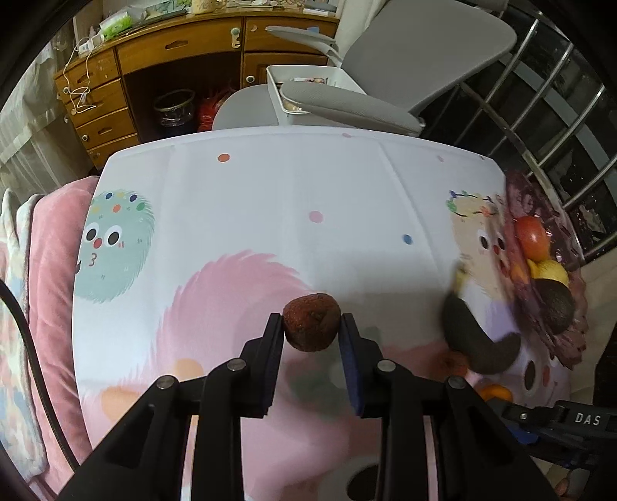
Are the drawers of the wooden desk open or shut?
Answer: They look shut.
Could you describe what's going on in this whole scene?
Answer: A black two-fingered gripper is holding a small round brown object above a table covered with a white cloth printed with colourful cartoon furry creatures. Some fruit-like and vegetable-like items sit on the right, partly in a pinkish dish. Behind the table are a chair and a wooden desk with drawers.
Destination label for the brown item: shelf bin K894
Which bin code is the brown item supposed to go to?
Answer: The brown item should go to shelf bin K894.
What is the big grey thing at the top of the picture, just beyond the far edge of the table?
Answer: It is a grey chair with armrests.
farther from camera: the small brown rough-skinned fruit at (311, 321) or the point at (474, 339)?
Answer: the point at (474, 339)
